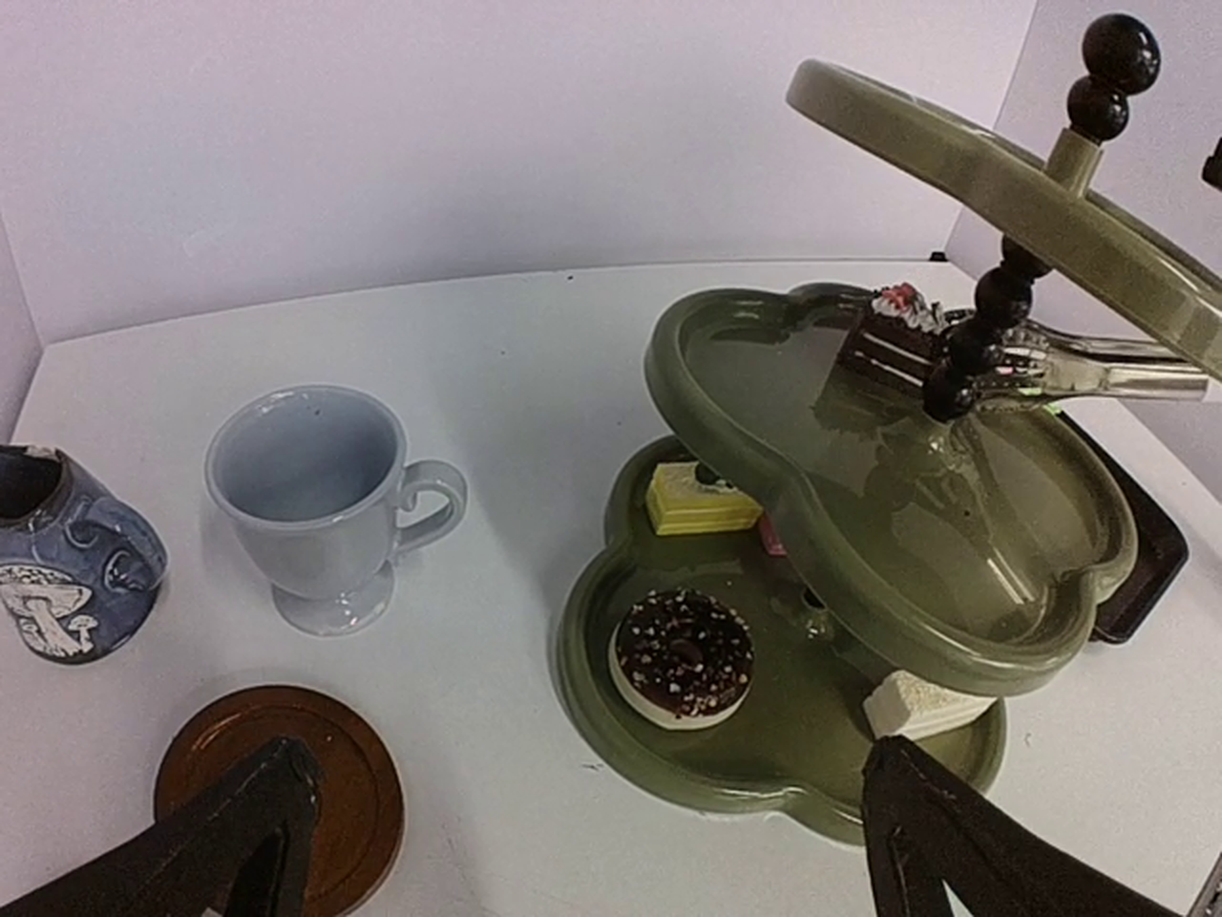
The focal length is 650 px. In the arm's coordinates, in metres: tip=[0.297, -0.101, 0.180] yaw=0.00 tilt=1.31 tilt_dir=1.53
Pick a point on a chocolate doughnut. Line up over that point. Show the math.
Chocolate doughnut: at (680, 650)
Spot straight below the gripper: below the picture
Error right in the picture ≈ 0.062 m
Error up in the picture ≈ 0.120 m
Picture right, in the arm's axes = (cos(yaw), sin(yaw)) = (cos(0.00), sin(0.00)) = (1.000, 0.000)
Picture up, in the arm's axes = (-sin(yaw), cos(yaw)) = (0.000, 1.000)
Move = error right · picture right + error up · picture up = 0.062 · (1.000, 0.000) + 0.120 · (0.000, 1.000) = (0.062, 0.120) m
New position = tip + move = (0.297, -0.101) + (0.062, 0.120) = (0.359, 0.019) m
Length of the move = √(0.062² + 0.120²) = 0.135 m
Lined up before moving (within 0.02 m)? 0.135 ≥ 0.02, so no
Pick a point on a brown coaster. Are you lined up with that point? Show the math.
Brown coaster: at (363, 816)
Spot straight below the gripper: below the picture
Error right in the picture ≈ -0.067 m
Error up in the picture ≈ 0.037 m
Picture right, in the arm's axes = (cos(yaw), sin(yaw)) = (cos(0.00), sin(0.00)) = (1.000, 0.000)
Picture up, in the arm's axes = (-sin(yaw), cos(yaw)) = (0.000, 1.000)
Move = error right · picture right + error up · picture up = -0.067 · (1.000, 0.000) + 0.037 · (0.000, 1.000) = (-0.067, 0.037) m
New position = tip + move = (0.297, -0.101) + (-0.067, 0.037) = (0.230, -0.064) m
Length of the move = √((-0.067)² + 0.037²) = 0.077 m
Lined up (within 0.02 m)? 0.077 ≥ 0.02, so no
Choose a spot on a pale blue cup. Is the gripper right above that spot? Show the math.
Pale blue cup: at (312, 478)
Spot straight below the gripper: below the picture
Error right in the picture ≈ -0.119 m
Error up in the picture ≈ 0.177 m
Picture right, in the arm's axes = (cos(yaw), sin(yaw)) = (cos(0.00), sin(0.00)) = (1.000, 0.000)
Picture up, in the arm's axes = (-sin(yaw), cos(yaw)) = (0.000, 1.000)
Move = error right · picture right + error up · picture up = -0.119 · (1.000, 0.000) + 0.177 · (0.000, 1.000) = (-0.119, 0.177) m
New position = tip + move = (0.297, -0.101) + (-0.119, 0.177) = (0.178, 0.076) m
Length of the move = √((-0.119)² + 0.177²) = 0.213 m
Lined up (within 0.02 m)? 0.213 ≥ 0.02, so no
